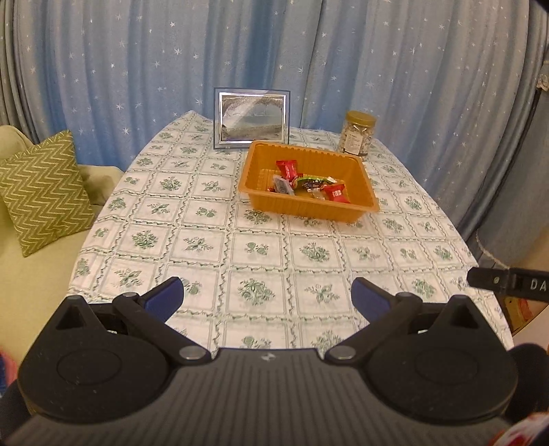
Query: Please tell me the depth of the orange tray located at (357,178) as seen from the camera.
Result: 56.7 centimetres
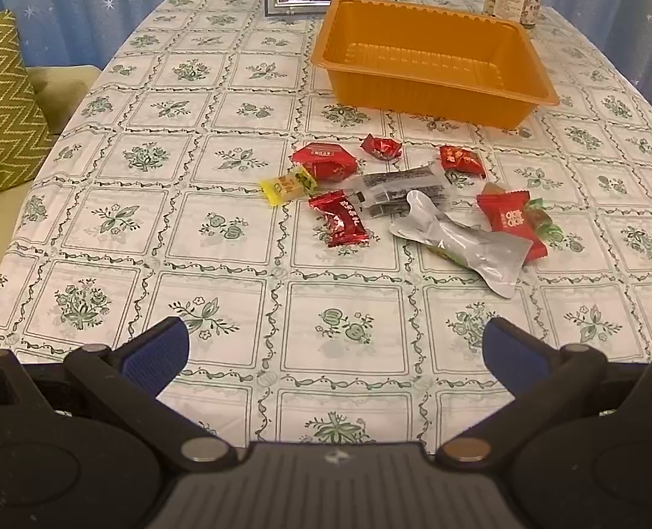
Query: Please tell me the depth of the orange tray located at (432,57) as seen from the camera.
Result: 56.0 centimetres
